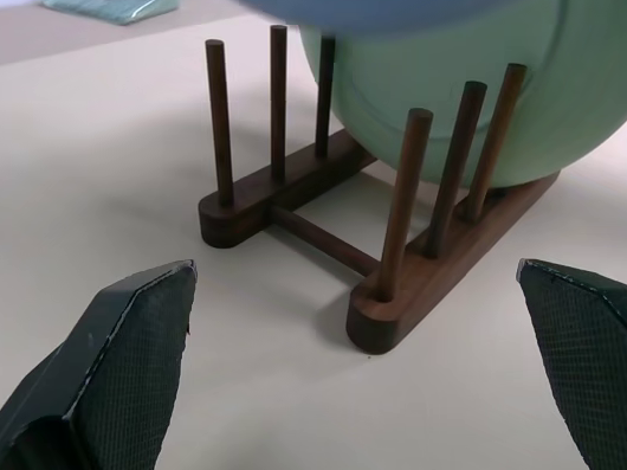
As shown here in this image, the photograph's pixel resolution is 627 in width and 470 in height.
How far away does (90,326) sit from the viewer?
0.225ft

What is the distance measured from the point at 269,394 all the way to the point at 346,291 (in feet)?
0.210

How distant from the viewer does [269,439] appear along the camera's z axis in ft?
0.507

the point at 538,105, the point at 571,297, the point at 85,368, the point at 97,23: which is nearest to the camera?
the point at 85,368

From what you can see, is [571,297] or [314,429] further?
[314,429]

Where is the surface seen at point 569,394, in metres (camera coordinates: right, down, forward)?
(0.046, 0.029, 0.085)

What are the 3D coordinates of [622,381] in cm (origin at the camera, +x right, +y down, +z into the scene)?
(4.6, 2.2, 6.9)

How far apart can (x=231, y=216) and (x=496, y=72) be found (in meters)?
0.137

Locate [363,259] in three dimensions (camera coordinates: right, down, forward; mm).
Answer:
(23, 11, 216)

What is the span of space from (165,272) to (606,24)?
181 mm

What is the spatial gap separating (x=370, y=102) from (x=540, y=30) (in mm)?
92

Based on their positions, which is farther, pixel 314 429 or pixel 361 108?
pixel 361 108

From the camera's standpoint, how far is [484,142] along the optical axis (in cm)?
21.7

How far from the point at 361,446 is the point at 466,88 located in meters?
0.131

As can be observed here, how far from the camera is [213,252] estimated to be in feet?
0.767

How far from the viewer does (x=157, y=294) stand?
8.3 cm

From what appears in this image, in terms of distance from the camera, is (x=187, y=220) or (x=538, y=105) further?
(x=187, y=220)

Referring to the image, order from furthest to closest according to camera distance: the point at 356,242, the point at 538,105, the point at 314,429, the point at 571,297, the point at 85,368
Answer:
the point at 356,242 > the point at 538,105 > the point at 314,429 > the point at 571,297 > the point at 85,368

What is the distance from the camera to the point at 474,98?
17.0 centimetres

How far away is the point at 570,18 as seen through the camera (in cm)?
17.6

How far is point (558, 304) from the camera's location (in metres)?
0.088

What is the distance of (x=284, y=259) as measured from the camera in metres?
0.232

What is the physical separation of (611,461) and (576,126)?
0.542 feet
